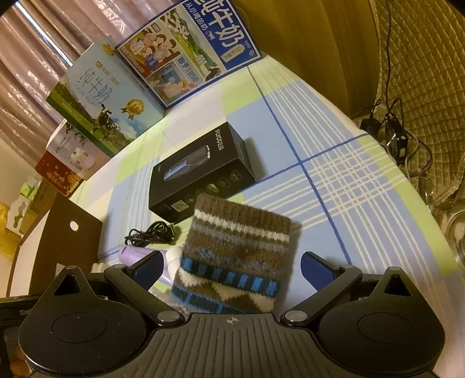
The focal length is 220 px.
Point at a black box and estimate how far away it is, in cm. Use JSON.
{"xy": [214, 164], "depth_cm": 23.3}
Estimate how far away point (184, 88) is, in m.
0.484
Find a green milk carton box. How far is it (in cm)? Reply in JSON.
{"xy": [99, 96], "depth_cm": 40.4}
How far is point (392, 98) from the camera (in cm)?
49.4
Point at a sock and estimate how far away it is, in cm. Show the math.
Pixel: (234, 255)
Edge pixels: (183, 247), (282, 274)
Apparent size = √((282 - 183)² + (274 - 247)²) = 103 px
Real size ≈ 8.6 cm
Distance from the camera = focal length · real size / apparent size = 220 · 8.6 / 103 = 18.4 cm
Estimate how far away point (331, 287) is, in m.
0.072
